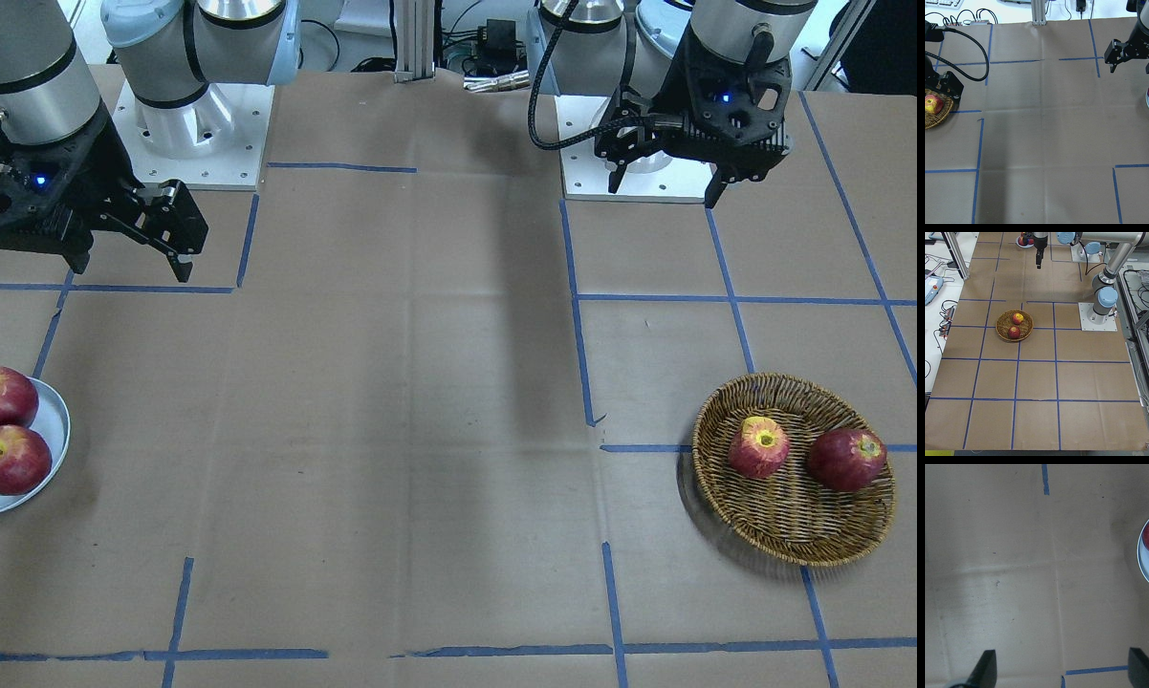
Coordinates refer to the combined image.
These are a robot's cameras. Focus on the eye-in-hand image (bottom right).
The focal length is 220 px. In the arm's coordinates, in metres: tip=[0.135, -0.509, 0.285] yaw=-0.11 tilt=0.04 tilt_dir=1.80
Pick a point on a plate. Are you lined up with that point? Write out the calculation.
Plate: pixel (1148, 573)
Spot straight below the gripper: (1053, 596)
Error right in the image ≈ 0.188 m
Error up in the image ≈ 0.045 m
Image right, in the arm's axes = (cos(yaw), sin(yaw)) = (cos(-0.11), sin(-0.11)) = (0.994, -0.110)
Image up, in the arm's axes = (-sin(yaw), cos(yaw)) = (0.110, 0.994)
Move = error right · image right + error up · image up = 0.188 · (0.994, -0.110) + 0.045 · (0.110, 0.994) = (0.192, 0.024) m
Target = tip + move = (0.135, -0.509) + (0.192, 0.024) = (0.327, -0.485) m
Length of the move = √(0.192² + 0.024²) = 0.193 m
Lined up (within 0.02 m)? 0.193 ≥ 0.02, so no
